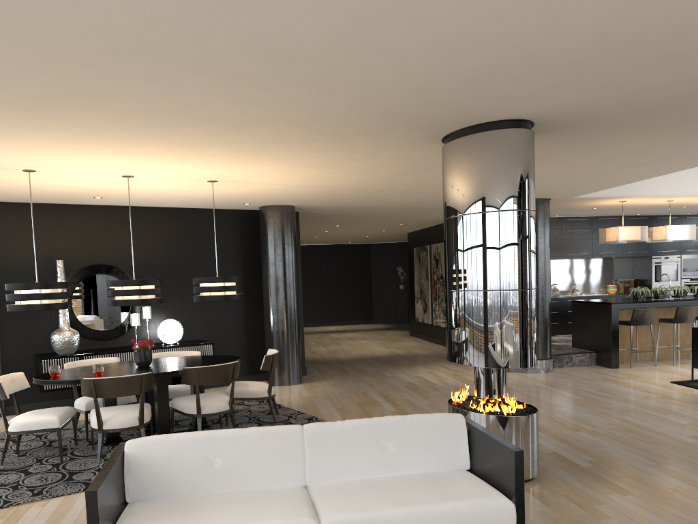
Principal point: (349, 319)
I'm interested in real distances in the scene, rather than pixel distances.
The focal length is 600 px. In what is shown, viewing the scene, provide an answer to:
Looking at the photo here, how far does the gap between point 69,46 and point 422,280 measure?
12.4 m

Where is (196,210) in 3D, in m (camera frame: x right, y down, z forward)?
(-2.28, -1.63, 9.01)

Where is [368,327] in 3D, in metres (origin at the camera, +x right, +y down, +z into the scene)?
(0.61, 0.26, 19.04)

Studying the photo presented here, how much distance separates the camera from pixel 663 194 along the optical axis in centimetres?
968

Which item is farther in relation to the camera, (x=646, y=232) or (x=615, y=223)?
(x=615, y=223)

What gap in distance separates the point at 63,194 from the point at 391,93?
5155 mm

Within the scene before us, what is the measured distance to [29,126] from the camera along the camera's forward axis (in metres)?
4.14

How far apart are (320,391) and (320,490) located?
5.44 meters

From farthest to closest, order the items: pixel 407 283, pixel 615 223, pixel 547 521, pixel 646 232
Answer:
pixel 407 283 > pixel 615 223 > pixel 646 232 > pixel 547 521

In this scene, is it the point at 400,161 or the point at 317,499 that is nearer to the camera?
the point at 317,499

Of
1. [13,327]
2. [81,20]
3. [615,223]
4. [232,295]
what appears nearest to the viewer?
[81,20]

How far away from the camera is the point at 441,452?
3479 mm

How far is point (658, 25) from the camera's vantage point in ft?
9.15

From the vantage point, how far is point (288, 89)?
352 cm

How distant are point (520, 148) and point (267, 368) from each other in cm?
360

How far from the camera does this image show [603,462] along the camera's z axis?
5.06 m

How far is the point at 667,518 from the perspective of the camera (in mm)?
3883

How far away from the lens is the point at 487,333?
459cm

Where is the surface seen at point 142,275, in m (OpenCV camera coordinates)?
(-2.95, -0.64, 8.62)

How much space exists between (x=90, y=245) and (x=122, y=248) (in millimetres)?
411

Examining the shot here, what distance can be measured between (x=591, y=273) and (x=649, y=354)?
143 inches

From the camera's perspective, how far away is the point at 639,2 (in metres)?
2.53

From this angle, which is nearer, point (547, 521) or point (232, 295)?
point (547, 521)
